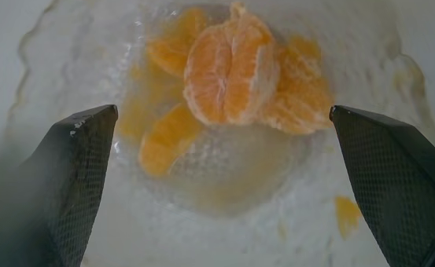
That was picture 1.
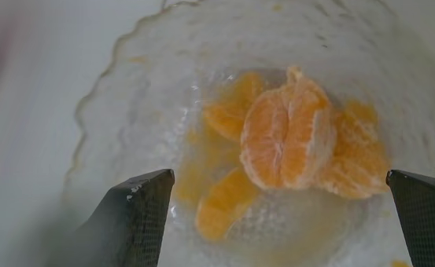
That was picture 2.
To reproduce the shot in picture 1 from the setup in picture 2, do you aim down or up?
Down.

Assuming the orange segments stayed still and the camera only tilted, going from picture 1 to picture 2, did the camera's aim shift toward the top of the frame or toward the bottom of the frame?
Toward the top of the frame.

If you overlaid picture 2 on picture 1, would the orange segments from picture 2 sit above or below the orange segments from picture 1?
Below.

